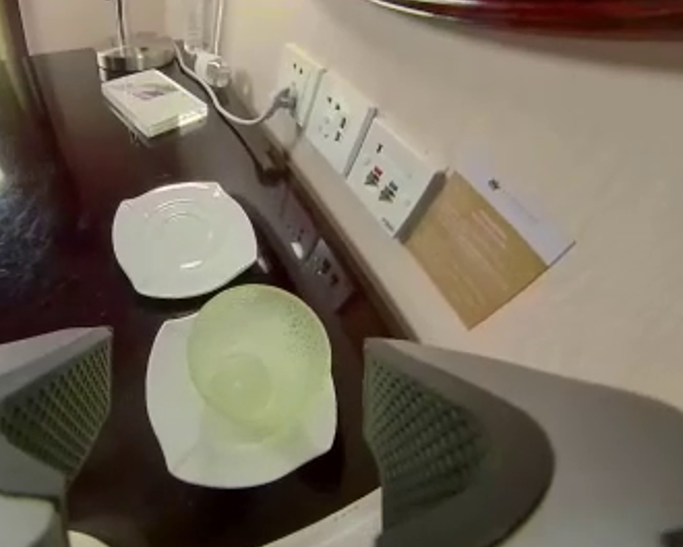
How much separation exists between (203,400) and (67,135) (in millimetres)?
402

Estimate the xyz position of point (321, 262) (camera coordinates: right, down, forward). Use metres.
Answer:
(-0.021, -0.012, 0.351)

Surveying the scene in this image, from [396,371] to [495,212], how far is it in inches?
7.73

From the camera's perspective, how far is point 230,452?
215mm

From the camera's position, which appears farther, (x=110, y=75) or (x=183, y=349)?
(x=110, y=75)

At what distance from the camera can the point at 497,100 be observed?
20.4cm

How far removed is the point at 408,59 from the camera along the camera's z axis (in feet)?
0.785

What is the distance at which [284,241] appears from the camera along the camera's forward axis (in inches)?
13.64

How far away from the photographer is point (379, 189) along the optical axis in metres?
0.317

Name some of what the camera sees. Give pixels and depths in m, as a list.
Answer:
- white saucer [179,442]: 0.203 m

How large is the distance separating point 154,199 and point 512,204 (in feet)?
1.097

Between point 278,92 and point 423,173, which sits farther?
point 278,92

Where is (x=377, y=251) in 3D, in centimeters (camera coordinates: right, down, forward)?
(4.0, -2.3, 35.6)

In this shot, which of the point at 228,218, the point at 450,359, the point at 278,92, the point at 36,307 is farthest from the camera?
the point at 278,92

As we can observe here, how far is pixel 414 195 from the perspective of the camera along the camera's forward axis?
287 millimetres

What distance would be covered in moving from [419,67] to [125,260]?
0.320 m

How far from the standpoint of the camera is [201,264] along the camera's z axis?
27.8 centimetres

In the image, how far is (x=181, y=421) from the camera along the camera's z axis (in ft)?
0.692
